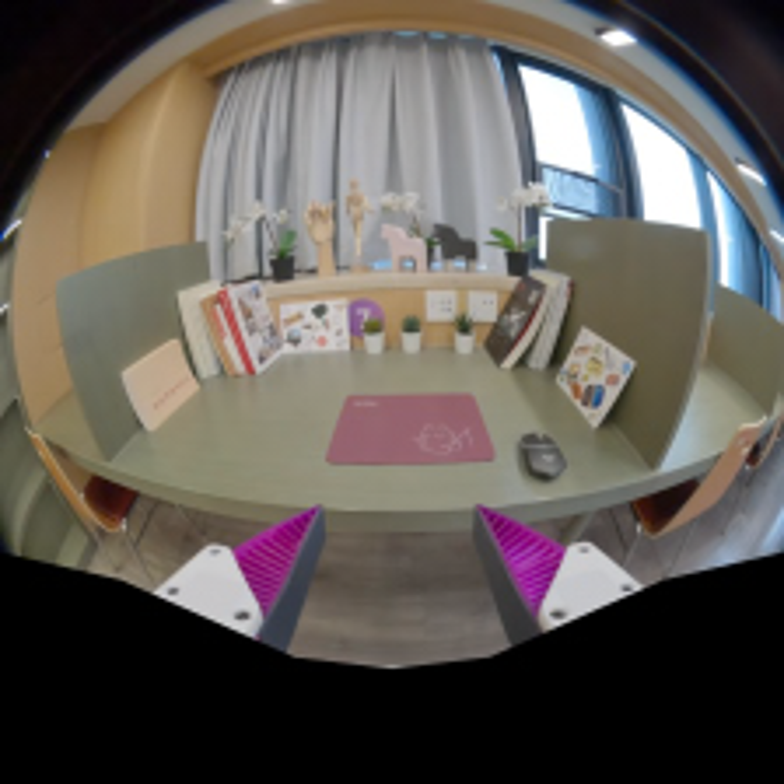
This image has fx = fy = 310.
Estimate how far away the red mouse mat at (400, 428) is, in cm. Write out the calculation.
Actual size: about 25.7 cm
Endpoints: (337, 428), (484, 428)
Size in pixels = 484 - 337 = 147 px
Distance from the camera = focal length * actual size / size in pixels = 310 * 25.7 / 147 = 54.2 cm
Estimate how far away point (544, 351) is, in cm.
70.8
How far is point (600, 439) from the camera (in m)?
0.457
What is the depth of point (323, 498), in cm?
38.9
